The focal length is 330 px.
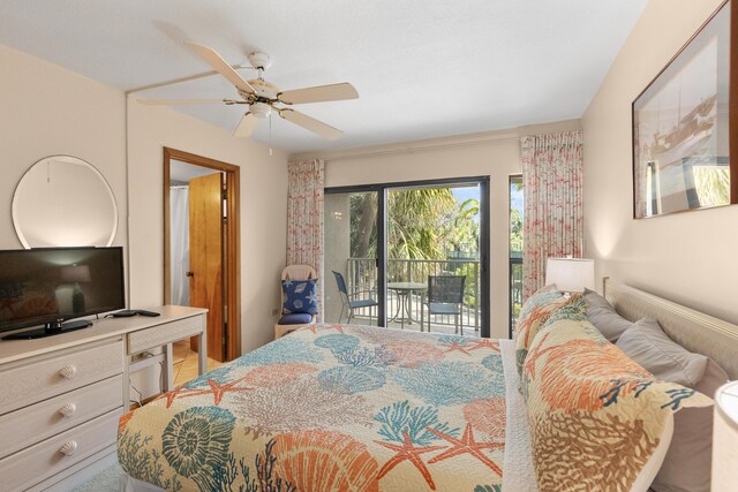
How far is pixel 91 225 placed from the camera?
103 inches

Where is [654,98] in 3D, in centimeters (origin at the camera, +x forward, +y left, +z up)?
(162, -139, 72)

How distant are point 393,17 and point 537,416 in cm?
201

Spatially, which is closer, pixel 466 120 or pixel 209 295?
pixel 466 120

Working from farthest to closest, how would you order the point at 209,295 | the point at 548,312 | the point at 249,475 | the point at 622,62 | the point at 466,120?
the point at 209,295 → the point at 466,120 → the point at 622,62 → the point at 548,312 → the point at 249,475

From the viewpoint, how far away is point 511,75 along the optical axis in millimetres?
2502

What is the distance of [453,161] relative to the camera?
3979 mm

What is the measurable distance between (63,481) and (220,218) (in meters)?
2.66

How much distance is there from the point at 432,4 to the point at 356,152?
2721 millimetres

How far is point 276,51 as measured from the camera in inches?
84.8

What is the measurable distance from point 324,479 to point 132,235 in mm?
2744

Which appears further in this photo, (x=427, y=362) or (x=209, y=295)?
(x=209, y=295)

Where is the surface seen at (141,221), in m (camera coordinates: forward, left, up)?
(2.95, 2.03, 0.22)

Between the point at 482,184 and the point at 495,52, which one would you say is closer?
the point at 495,52

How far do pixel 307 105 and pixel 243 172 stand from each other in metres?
1.42

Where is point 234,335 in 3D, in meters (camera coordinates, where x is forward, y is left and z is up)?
(3.96, 1.61, -1.07)

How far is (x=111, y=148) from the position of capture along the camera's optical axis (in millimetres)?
2723

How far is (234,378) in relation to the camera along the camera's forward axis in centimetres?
170

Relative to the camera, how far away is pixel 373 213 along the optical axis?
4574 mm

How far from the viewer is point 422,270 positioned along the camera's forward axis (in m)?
4.72

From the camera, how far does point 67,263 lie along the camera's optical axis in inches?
87.0

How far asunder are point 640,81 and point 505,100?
119 cm

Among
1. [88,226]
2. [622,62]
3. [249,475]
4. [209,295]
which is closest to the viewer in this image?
[249,475]
